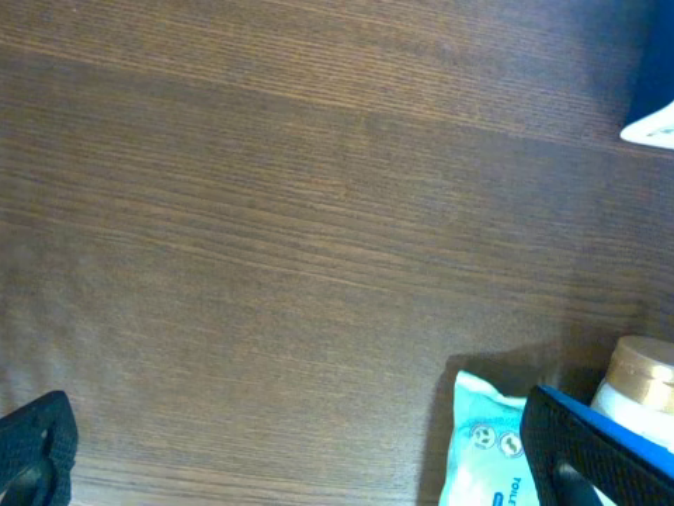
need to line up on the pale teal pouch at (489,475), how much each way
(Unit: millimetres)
Right 111 mm, down 163 mm
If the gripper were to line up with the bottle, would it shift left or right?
Right
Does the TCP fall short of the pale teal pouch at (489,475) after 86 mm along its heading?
Yes
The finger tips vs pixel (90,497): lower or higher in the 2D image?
Higher
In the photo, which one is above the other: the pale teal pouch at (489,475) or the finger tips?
The finger tips
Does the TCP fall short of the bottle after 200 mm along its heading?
No
